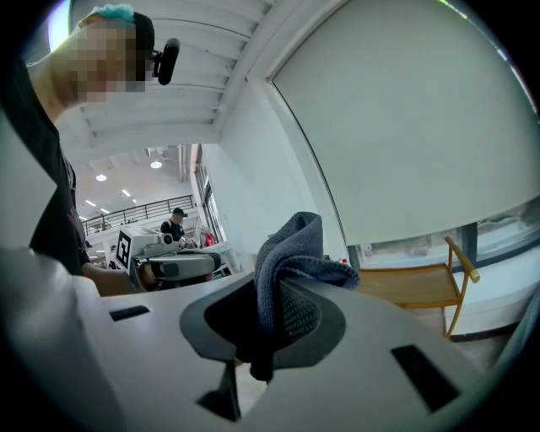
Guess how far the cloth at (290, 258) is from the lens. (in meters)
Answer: About 0.094 meters
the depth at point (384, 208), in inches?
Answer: About 25.7 inches
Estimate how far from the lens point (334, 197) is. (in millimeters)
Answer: About 935 millimeters
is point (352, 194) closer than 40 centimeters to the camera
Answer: No
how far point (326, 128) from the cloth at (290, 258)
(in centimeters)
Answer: About 110.1 centimeters
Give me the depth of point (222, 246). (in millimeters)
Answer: About 1798 millimeters
